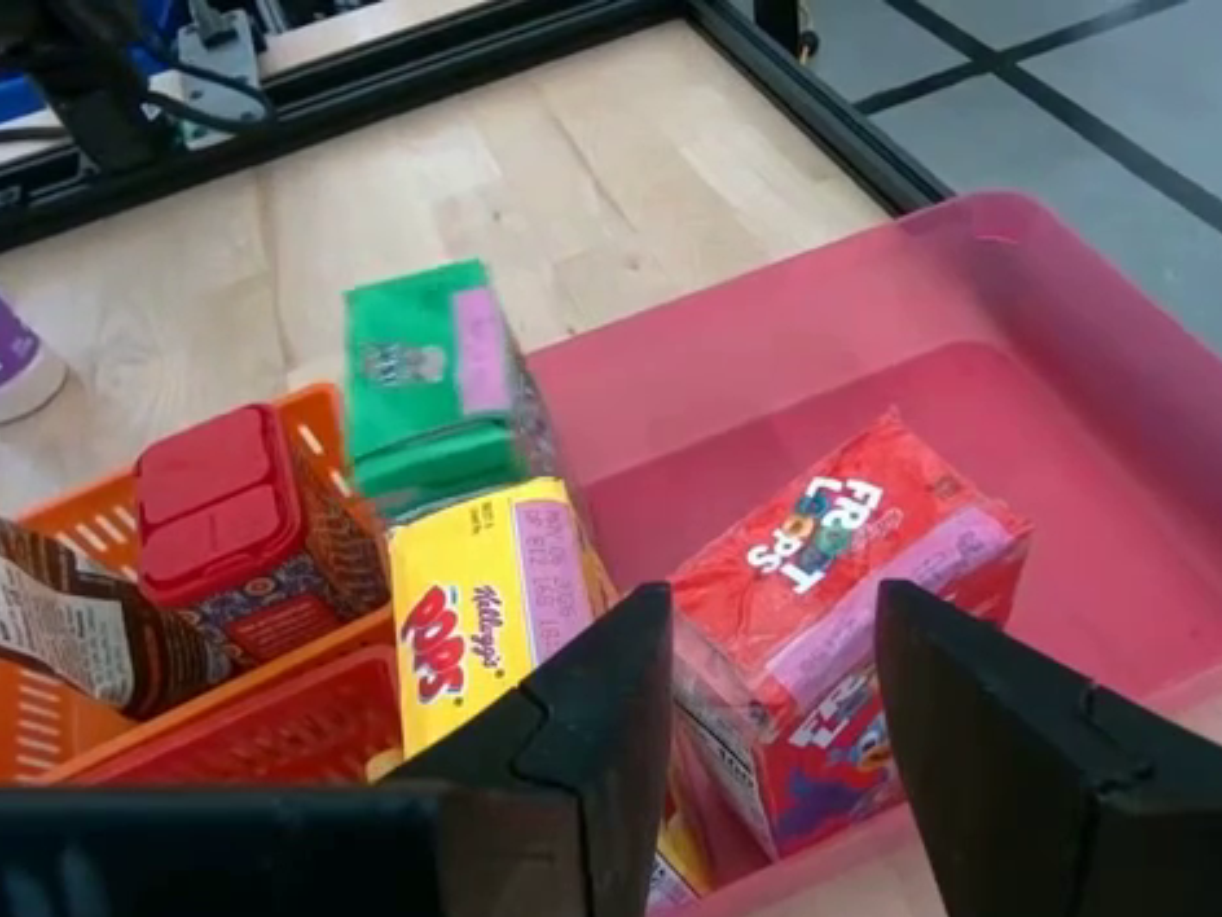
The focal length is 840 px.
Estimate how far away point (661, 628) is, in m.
0.09
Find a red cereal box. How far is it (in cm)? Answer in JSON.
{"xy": [878, 519], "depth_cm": 16.3}
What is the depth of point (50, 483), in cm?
38.0
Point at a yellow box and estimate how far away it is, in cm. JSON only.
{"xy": [498, 573], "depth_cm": 16.3}
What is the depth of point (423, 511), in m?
0.20
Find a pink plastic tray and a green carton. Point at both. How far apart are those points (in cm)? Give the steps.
Pink plastic tray: pixel (1218, 542), depth ≈ 27.3 cm
Green carton: pixel (446, 426), depth ≈ 19.9 cm
Gap in the image plane ≈ 23.3 cm
Depth gap = 27.3 - 19.9 = 7.4 cm
Distance = sqrt(gap in the image plane^2 + depth gap^2) = sqrt(23.3^2 + 7.4^2) = 24.4 cm
